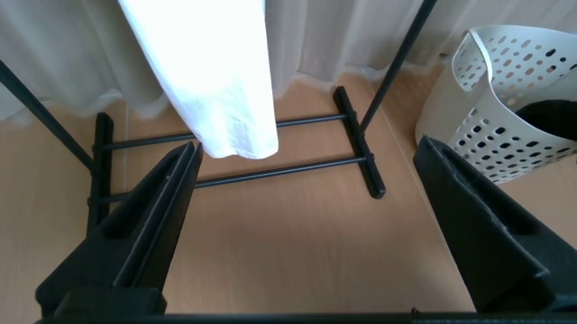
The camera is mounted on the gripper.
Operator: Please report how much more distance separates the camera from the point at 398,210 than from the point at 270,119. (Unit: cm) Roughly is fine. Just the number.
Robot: 37
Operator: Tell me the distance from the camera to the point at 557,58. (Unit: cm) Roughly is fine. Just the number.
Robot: 80
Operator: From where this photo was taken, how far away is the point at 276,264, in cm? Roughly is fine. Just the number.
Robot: 73
